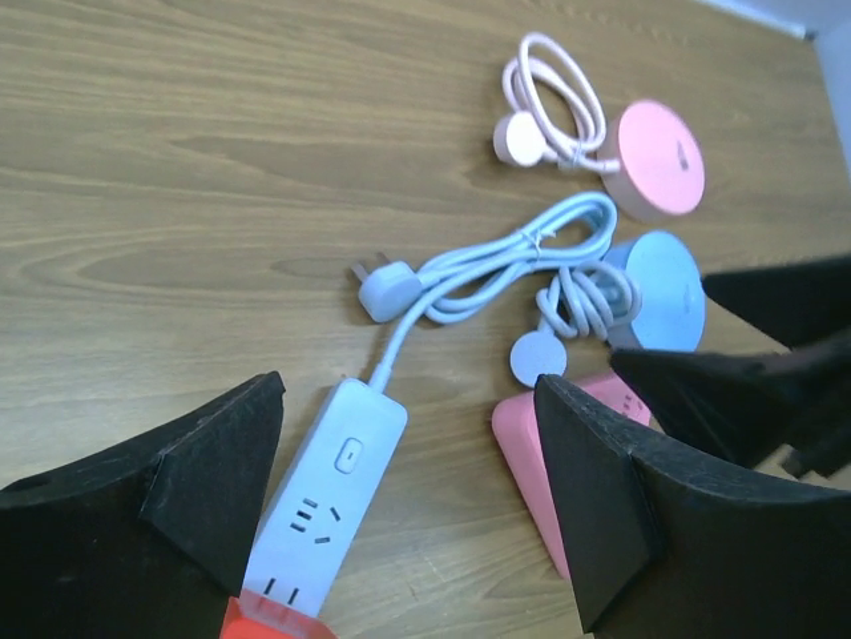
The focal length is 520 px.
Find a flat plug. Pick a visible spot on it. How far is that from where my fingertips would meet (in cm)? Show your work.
Where the fingertips would meet: at (408, 383), depth ≈ 14.9 cm
Flat plug: at (384, 288), depth ≈ 29.6 cm
Ahead = object depth - fingertip depth = 29.6 - 14.9 = 14.7 cm
Right of the fingertips ≈ -1.9 cm
Down from the fingertips ≈ -3.8 cm
Distance = √(ahead² + right² + down²) = √(14.7² + (-1.9)² + (-3.8)²) = 15.3 cm
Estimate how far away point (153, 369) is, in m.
0.267
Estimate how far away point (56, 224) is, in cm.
26.0
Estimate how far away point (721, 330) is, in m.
0.465
